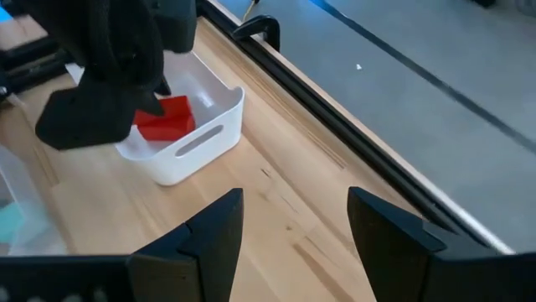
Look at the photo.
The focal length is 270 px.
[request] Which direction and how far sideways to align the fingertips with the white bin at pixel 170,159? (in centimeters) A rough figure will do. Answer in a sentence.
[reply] Taken left-right from the claw, the white bin at pixel 170,159 is located 11 centimeters to the left.
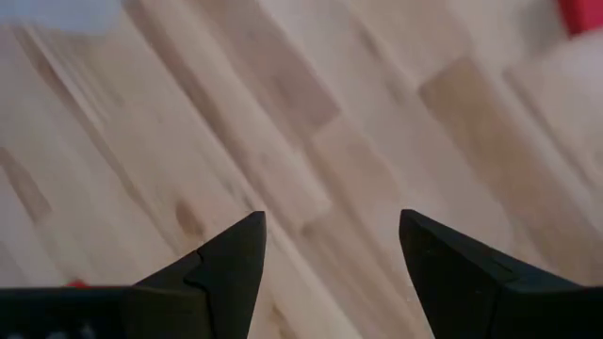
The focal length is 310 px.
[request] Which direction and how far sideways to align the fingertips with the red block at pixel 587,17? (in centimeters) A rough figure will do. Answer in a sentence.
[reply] Taken left-right from the claw, the red block at pixel 587,17 is located 13 centimeters to the right.
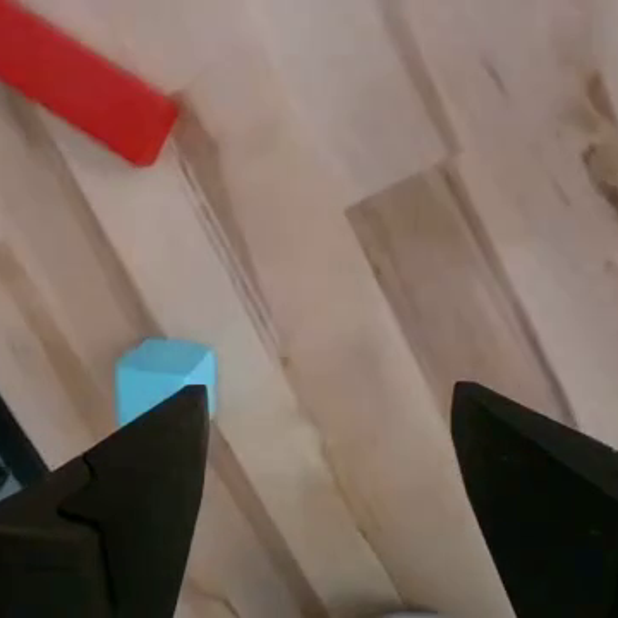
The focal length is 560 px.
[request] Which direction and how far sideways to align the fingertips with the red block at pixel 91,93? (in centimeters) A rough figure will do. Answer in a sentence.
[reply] Taken left-right from the claw, the red block at pixel 91,93 is located 8 centimeters to the left.
